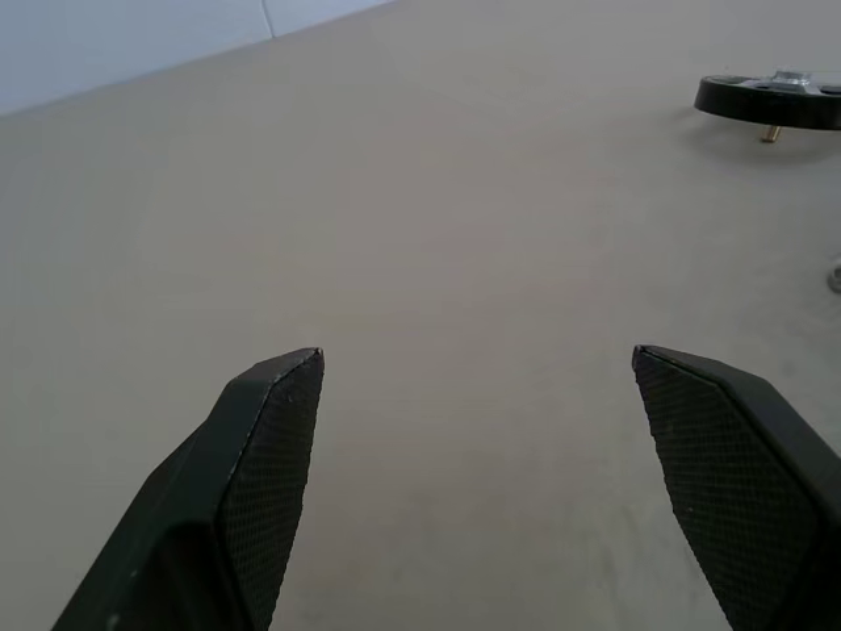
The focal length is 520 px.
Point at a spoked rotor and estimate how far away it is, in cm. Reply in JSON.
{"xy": [774, 96], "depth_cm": 23.0}
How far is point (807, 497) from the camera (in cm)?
5.7
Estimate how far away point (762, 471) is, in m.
0.063
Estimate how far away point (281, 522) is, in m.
0.075
